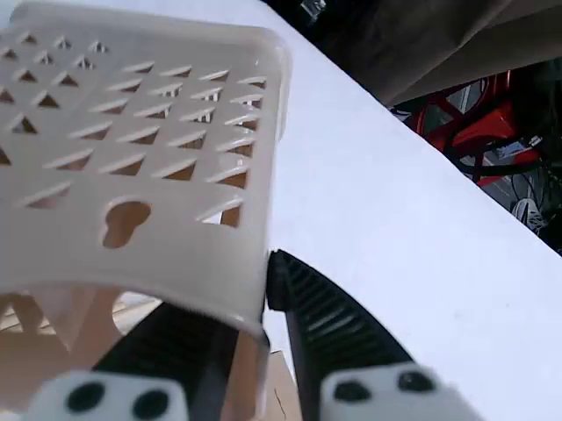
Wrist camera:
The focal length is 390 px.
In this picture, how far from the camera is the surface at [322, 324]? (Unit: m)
approximately 0.100 meters
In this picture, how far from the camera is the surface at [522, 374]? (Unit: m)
approximately 0.371 meters
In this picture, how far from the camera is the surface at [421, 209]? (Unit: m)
approximately 0.376 meters
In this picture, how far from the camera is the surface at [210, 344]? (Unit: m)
approximately 0.093 meters
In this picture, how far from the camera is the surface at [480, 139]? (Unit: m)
approximately 1.312 meters
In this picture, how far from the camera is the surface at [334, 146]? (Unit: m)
approximately 0.346 meters
